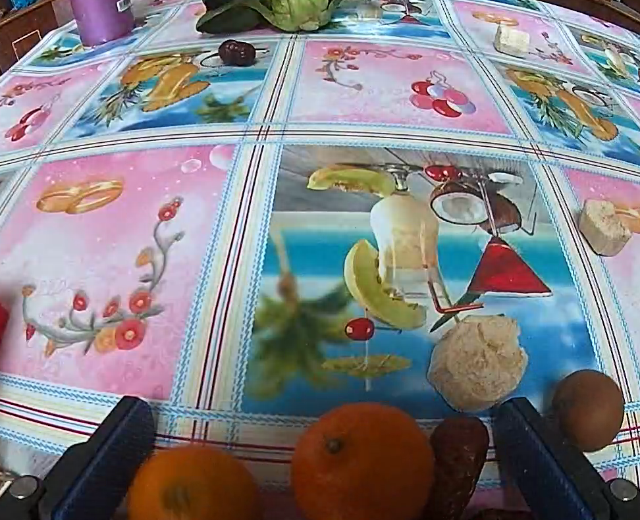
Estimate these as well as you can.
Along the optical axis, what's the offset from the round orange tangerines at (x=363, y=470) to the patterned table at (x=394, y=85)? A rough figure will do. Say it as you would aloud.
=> sixteen centimetres
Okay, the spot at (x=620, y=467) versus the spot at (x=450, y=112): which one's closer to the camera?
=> the spot at (x=620, y=467)
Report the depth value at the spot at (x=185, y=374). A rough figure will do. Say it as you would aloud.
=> twelve centimetres
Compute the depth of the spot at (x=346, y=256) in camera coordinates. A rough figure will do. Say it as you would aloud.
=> fifteen centimetres
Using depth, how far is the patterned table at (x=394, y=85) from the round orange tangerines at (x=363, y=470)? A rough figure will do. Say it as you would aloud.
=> twenty-two centimetres
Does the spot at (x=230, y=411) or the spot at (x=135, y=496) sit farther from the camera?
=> the spot at (x=230, y=411)
